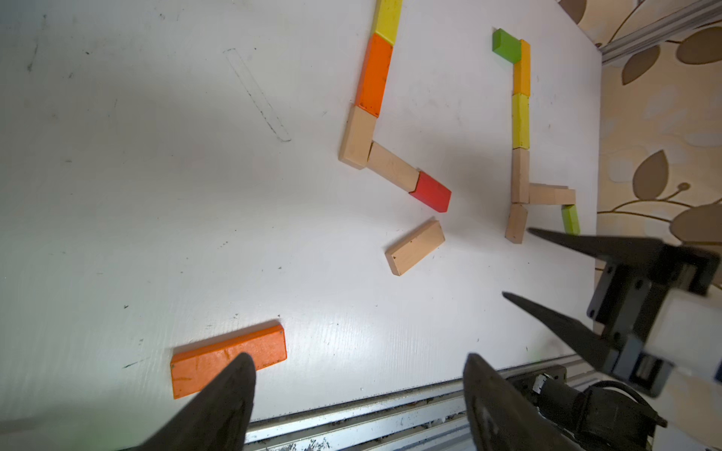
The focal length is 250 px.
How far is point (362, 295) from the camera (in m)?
0.292
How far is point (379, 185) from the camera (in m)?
0.306
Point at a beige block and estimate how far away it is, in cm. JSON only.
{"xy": [387, 165], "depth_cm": 29.8}
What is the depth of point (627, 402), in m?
0.358
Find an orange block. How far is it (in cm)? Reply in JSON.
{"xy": [196, 365], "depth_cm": 20.3}
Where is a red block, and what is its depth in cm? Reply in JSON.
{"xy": [432, 193], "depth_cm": 32.8}
